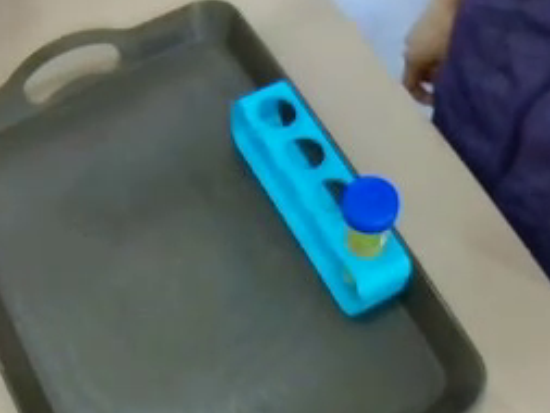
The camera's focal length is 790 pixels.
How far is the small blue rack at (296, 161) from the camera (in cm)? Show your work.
Physical size ≈ 17.4 cm
Edges: (253, 92), (386, 299)
Size in pixels = sqrt((386 - 253)^2 + (299 - 92)^2) = 246 px
Distance from the camera = focal length * physical size / size in pixels = 790 * 17.4 / 246 = 55.9 cm
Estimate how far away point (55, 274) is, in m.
0.568
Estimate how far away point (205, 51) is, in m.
0.639
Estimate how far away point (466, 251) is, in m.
0.566
